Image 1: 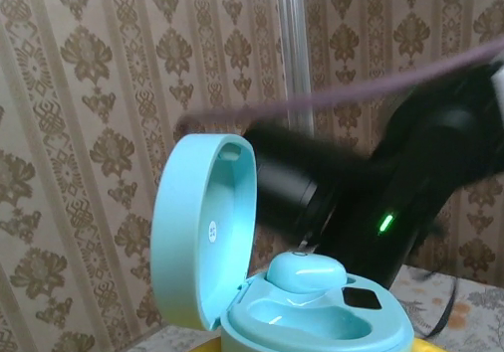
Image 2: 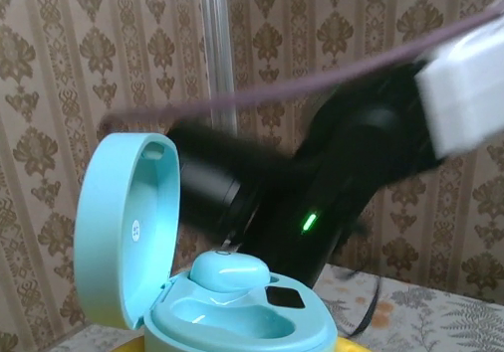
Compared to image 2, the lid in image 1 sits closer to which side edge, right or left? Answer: right
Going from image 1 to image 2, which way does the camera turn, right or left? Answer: right
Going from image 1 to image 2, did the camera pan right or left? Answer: right
